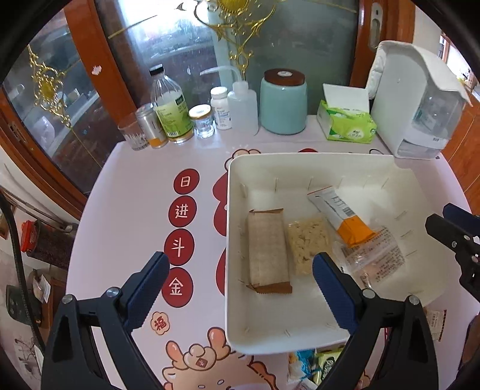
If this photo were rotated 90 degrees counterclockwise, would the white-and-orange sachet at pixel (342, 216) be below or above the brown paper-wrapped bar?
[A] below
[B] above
B
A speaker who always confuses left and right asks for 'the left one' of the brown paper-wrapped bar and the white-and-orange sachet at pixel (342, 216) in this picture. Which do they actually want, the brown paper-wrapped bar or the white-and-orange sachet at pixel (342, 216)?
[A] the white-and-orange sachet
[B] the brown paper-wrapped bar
A
